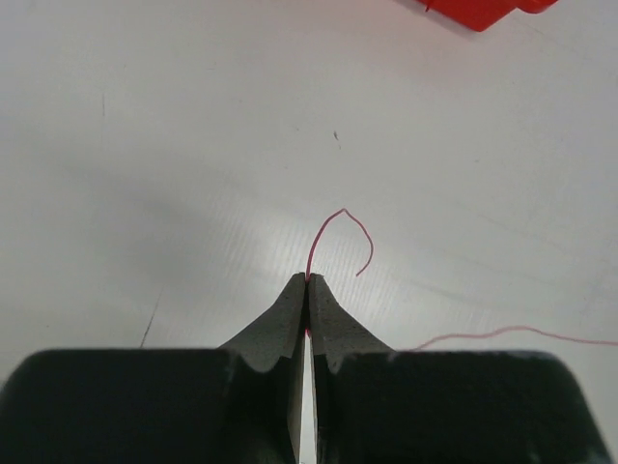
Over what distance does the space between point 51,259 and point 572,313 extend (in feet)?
1.501

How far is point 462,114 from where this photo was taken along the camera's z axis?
1.115 feet

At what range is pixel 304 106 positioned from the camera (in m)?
0.315

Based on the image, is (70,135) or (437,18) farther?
(437,18)

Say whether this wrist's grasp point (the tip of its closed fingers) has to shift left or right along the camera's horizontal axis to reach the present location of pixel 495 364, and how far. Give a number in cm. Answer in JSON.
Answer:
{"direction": "right", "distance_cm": 1.7}

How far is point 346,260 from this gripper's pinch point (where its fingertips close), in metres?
0.175

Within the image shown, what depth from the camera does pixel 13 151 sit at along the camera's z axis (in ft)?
0.910

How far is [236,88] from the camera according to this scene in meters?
0.305

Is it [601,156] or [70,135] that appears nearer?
[70,135]

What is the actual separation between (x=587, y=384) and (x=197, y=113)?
1.438 ft

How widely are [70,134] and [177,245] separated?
0.114 m

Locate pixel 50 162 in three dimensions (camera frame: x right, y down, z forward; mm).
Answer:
(-196, -56, 282)

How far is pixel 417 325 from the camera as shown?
1.094 ft

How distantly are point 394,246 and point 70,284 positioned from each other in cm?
26.0

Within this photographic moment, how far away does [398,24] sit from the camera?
32.9cm

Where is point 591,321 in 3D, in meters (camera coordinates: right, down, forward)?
(0.273, 0.081, 0.365)

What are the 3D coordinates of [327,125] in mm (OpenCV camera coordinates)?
(14, -95, 318)

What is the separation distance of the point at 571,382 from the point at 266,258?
28.5cm

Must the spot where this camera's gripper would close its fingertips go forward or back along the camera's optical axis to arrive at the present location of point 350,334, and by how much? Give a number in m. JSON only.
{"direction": "back", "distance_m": 0.064}

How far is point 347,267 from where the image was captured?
322mm

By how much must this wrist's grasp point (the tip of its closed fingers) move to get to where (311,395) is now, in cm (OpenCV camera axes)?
(0.2, 0.2, -10.3)

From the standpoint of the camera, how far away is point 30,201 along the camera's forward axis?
280 millimetres

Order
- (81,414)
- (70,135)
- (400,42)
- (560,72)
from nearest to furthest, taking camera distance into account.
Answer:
(81,414), (70,135), (400,42), (560,72)

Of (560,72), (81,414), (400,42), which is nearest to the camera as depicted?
(81,414)

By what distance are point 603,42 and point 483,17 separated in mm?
147

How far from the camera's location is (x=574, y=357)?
1.188 ft
